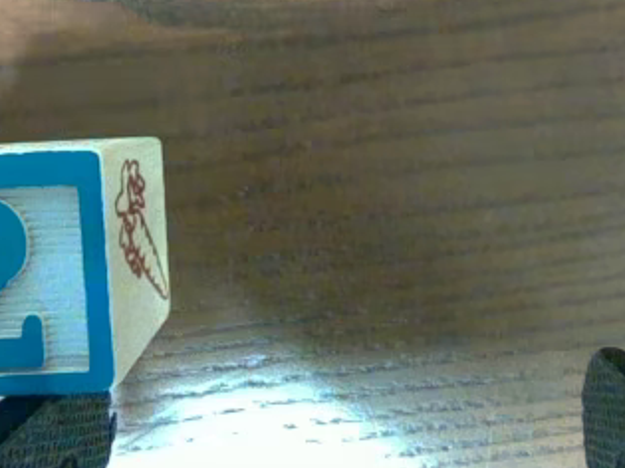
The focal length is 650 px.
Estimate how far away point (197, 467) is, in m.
0.11
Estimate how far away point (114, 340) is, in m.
0.07
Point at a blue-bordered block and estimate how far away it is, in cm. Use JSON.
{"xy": [10, 234], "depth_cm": 7.3}
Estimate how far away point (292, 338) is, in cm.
10.8
